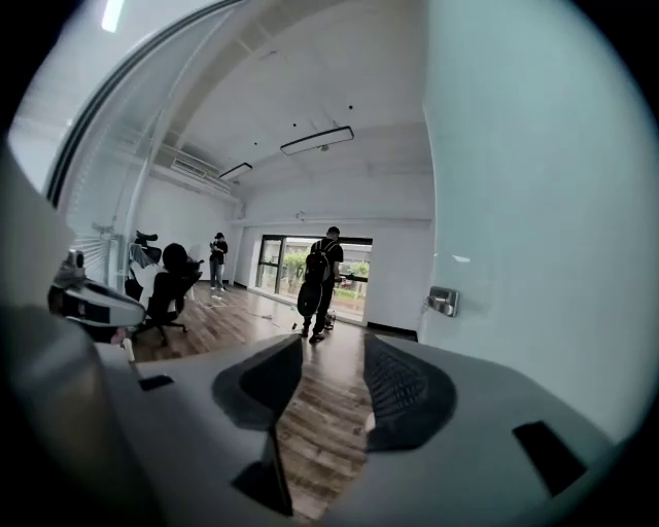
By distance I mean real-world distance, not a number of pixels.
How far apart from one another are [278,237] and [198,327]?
10.455 ft

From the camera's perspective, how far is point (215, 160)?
10.263 feet

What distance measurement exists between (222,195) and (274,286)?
10.664 feet

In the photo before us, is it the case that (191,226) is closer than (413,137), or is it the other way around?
(413,137)

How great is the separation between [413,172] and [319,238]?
2454 mm

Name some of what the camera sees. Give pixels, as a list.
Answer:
- metal handle (443, 301)

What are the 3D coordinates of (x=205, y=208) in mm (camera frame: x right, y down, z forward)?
(-3833, -1603, 3909)

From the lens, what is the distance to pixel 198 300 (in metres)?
2.626

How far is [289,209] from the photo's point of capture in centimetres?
384.0

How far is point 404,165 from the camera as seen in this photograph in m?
2.559

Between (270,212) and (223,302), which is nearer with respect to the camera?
(223,302)

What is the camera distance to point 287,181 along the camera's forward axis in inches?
155.27

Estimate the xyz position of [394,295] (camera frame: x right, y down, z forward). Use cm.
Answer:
(121.0, 66.4, 275.1)

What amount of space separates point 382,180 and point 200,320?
13.243 feet

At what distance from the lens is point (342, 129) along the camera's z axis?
1646 millimetres

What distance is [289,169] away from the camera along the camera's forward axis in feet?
11.286

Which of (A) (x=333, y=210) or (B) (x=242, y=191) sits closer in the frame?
(A) (x=333, y=210)

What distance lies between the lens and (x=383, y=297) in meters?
2.847
